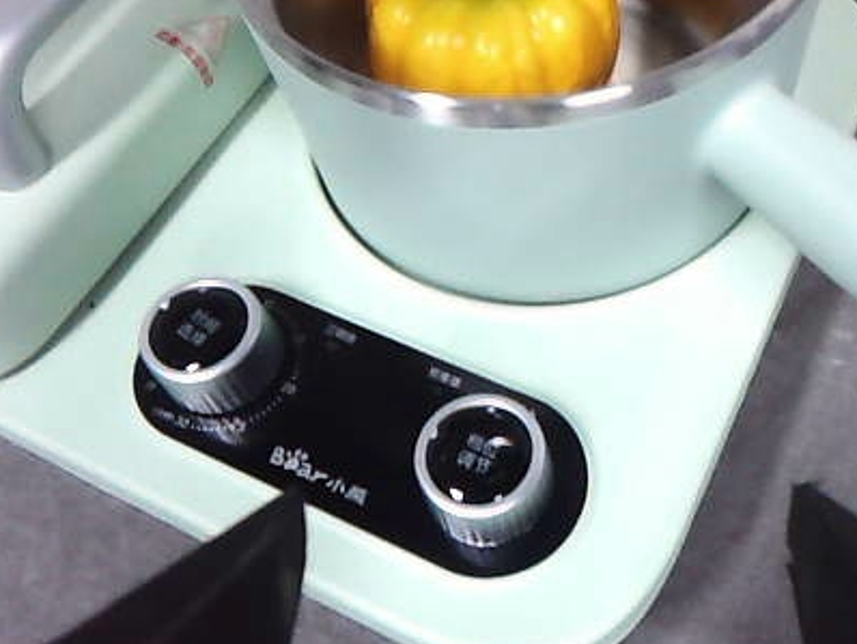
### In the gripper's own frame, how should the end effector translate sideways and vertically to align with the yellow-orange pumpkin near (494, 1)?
left: 0.015 m, up: 0.048 m

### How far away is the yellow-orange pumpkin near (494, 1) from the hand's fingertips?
0.194 m

